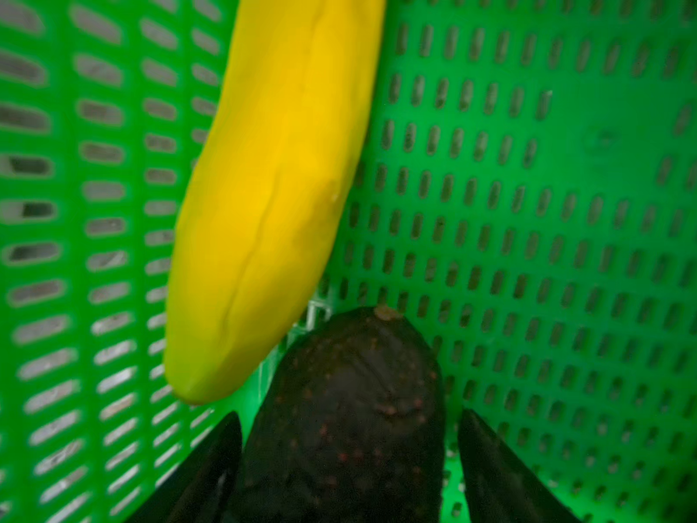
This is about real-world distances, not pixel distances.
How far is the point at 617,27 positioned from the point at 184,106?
0.112 m

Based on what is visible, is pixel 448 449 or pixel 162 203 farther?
pixel 448 449

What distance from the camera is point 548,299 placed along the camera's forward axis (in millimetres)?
88

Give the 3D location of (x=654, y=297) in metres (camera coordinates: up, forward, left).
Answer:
(-0.010, 0.082, -0.087)

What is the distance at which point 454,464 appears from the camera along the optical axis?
10.7cm

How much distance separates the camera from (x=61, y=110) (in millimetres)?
56

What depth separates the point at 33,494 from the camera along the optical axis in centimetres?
6.5

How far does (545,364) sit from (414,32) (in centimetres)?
10.1

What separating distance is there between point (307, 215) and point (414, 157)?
1.57 inches

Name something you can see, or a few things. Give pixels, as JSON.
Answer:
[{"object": "green mesh plastic tray", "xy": [572, 226]}, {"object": "dark speckled toy avocado", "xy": [345, 375]}]

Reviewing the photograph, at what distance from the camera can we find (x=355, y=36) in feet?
0.214

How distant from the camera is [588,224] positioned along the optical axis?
0.082m

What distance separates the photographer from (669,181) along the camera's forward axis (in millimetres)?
76

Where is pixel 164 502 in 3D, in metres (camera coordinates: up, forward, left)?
(-0.047, 0.062, 0.039)

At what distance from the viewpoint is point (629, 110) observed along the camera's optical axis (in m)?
0.075

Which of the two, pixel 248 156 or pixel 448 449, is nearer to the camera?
pixel 248 156

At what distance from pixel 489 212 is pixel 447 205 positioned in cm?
1.2

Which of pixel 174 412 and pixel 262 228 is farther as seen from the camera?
pixel 174 412
